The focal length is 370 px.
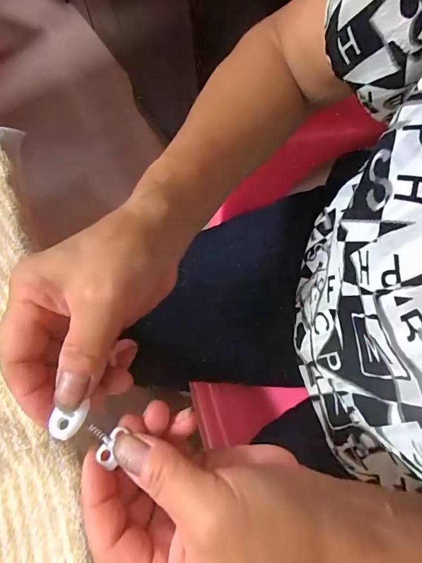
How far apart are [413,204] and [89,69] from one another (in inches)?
56.58

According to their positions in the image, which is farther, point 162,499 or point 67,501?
point 67,501

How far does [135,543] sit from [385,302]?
158 millimetres

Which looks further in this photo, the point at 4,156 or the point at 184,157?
the point at 4,156

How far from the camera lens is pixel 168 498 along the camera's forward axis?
0.554 feet

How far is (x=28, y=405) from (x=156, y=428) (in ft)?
0.210

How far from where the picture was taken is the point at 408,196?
17.0 cm

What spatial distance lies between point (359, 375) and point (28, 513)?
0.224m

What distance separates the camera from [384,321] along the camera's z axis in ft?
0.630

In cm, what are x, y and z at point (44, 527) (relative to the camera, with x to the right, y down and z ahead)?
(-10.6, 15.0, 24.5)

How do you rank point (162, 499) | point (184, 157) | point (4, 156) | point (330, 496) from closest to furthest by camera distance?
point (162, 499), point (330, 496), point (184, 157), point (4, 156)

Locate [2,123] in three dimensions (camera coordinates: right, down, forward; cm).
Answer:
(-76.4, -58.7, 126.0)

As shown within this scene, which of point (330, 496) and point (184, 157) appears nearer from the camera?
point (330, 496)

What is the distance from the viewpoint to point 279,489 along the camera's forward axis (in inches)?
6.88

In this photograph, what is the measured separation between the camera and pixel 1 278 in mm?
296

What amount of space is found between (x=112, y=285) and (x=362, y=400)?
157mm

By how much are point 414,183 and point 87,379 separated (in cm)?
17.8

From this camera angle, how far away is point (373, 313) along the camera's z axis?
0.199 m

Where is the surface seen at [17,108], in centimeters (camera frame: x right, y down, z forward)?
(-70.2, -63.7, 124.6)

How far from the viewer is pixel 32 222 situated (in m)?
0.320

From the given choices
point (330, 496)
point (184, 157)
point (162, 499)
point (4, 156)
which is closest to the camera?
point (162, 499)

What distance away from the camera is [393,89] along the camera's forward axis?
0.731 feet

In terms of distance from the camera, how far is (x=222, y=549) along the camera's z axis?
0.502 feet
